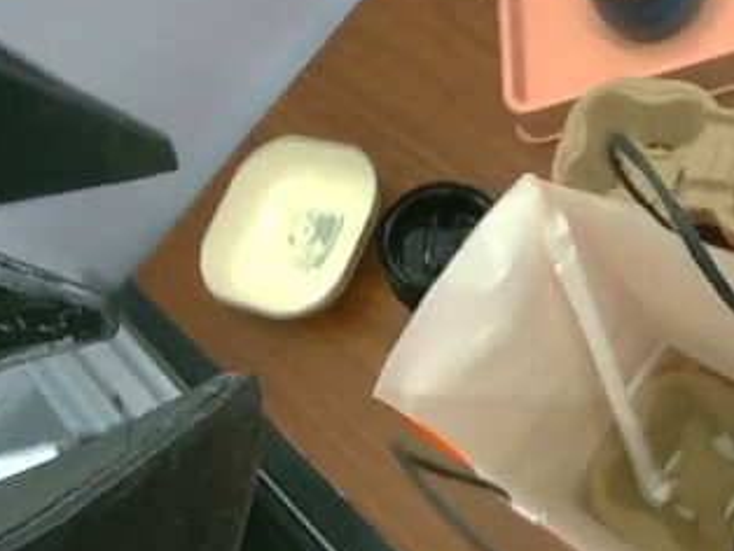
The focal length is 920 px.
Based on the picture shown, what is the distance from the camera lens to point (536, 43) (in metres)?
0.706

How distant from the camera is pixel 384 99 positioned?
789 mm

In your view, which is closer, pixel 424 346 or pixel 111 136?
pixel 111 136

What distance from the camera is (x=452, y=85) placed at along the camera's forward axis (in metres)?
0.757

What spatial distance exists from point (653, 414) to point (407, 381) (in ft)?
0.857

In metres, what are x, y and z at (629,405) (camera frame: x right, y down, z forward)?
(0.151, 0.075, 0.514)

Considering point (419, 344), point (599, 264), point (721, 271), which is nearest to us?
point (721, 271)

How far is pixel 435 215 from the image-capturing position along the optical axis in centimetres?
64.9

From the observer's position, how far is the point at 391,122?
77.5cm

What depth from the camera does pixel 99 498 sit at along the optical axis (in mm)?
100

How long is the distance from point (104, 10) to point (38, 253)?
21.6 cm

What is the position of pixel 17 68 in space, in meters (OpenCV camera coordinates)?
(-0.112, -0.067, 0.322)

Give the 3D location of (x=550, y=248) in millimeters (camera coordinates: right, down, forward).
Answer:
(78, -11, 385)

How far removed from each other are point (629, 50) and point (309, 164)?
27.6 cm

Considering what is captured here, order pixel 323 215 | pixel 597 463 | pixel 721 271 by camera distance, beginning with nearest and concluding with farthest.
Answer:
pixel 721 271, pixel 597 463, pixel 323 215

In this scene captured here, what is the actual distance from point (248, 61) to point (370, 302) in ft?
0.894

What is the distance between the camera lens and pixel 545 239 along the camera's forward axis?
0.381 metres

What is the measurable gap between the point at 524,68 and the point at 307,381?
29.1 cm

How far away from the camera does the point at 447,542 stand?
607mm

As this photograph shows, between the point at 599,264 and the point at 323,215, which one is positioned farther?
the point at 323,215

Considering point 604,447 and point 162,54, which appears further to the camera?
point 162,54

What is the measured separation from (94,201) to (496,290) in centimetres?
54.5

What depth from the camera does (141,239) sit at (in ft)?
2.909
